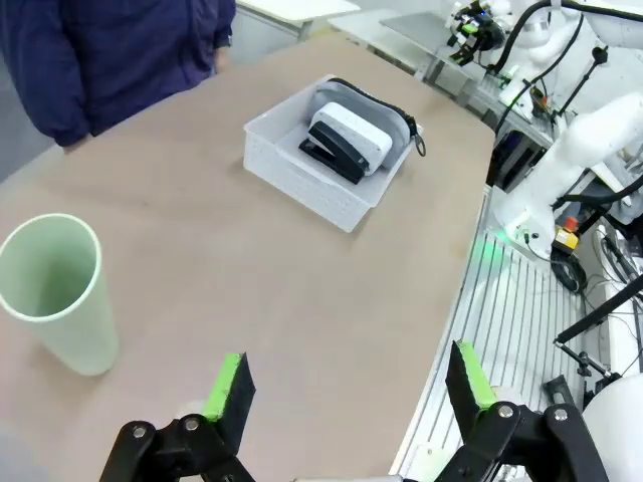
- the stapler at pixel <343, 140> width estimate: 13.7 cm.
